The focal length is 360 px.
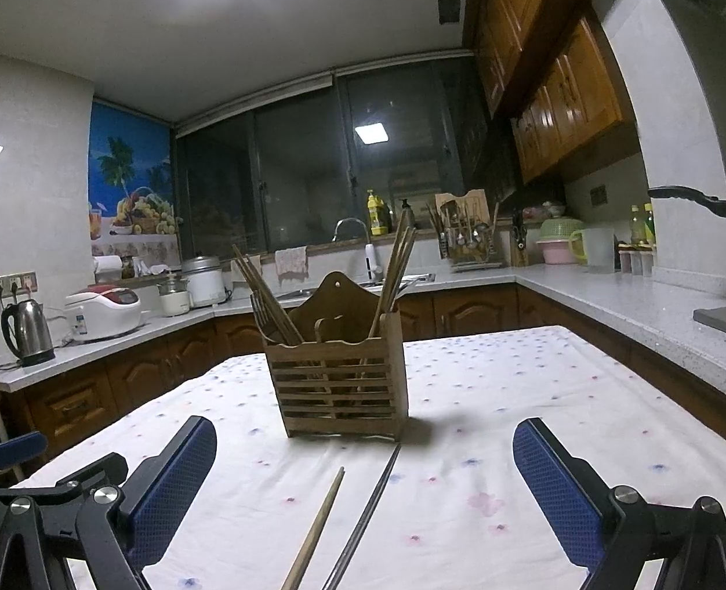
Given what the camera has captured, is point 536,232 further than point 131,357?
Yes

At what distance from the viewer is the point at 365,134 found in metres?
2.162

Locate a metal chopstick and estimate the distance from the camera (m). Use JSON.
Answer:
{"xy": [358, 527], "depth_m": 0.229}

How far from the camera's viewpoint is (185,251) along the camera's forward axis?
242.8 cm

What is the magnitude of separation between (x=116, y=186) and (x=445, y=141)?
2088mm

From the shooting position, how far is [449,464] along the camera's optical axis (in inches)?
11.67

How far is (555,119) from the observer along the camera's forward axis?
3.868 ft

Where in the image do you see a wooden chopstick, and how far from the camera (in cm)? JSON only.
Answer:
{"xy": [303, 556], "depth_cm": 19.9}

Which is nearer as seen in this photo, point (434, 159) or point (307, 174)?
point (434, 159)

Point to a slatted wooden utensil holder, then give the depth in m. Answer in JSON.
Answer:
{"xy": [341, 387], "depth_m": 0.373}

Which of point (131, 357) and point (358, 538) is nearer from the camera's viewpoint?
point (358, 538)

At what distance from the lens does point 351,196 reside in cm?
218.5

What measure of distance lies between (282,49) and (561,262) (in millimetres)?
1984

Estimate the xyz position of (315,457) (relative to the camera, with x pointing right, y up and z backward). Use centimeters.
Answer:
(-4.9, -16.9, -34.4)

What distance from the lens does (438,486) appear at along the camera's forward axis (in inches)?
10.47

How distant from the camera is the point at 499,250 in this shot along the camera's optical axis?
1814 mm

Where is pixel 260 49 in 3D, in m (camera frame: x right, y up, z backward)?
(-0.605, 1.480, -1.705)

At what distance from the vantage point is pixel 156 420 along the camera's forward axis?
1.523 feet

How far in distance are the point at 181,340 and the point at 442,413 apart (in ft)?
4.483

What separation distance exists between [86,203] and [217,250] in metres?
1.097
